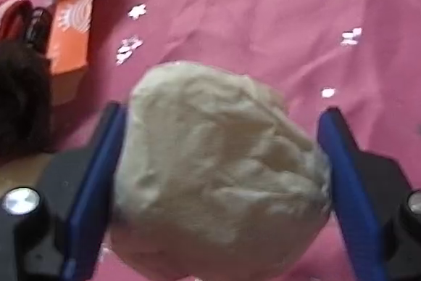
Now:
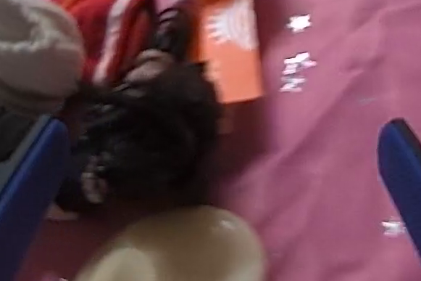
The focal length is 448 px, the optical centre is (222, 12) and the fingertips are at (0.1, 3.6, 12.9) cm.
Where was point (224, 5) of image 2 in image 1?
[72, 1]
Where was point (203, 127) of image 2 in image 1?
[34, 90]
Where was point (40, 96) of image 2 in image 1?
out of view
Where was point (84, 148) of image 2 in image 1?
out of view
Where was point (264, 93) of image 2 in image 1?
[95, 67]
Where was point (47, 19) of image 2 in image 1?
out of view
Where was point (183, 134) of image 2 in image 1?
[15, 94]
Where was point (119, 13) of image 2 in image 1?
[0, 17]
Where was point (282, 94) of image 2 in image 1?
[114, 68]
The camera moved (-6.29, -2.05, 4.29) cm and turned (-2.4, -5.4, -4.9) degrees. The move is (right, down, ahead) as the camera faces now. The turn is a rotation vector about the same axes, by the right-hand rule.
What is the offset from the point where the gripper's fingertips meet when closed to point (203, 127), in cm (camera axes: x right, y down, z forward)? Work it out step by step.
In image 1: (34, 90)
Lens distortion: too large to triangulate
Depth by eye ≈ 15.4 cm
Right of the camera ≈ -0.7 cm
Down from the camera ≈ 4.1 cm
Offset = (right, down, depth) − fingertips = (-0.7, 4.1, 15.4) − (0.1, 3.6, 12.9) = (-0.8, 0.5, 2.5) cm
Between the fingers? no
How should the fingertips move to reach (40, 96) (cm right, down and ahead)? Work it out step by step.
In image 1: out of view, so can't triangulate
Depth by eye ≈ 18.2 cm
Right of the camera ≈ -7.9 cm
Down from the camera ≈ 3.7 cm
Offset = (right, down, depth) − fingertips = (-7.9, 3.7, 18.2) − (0.1, 3.6, 12.9) = (-8.0, 0.1, 5.3) cm
Between the fingers? no
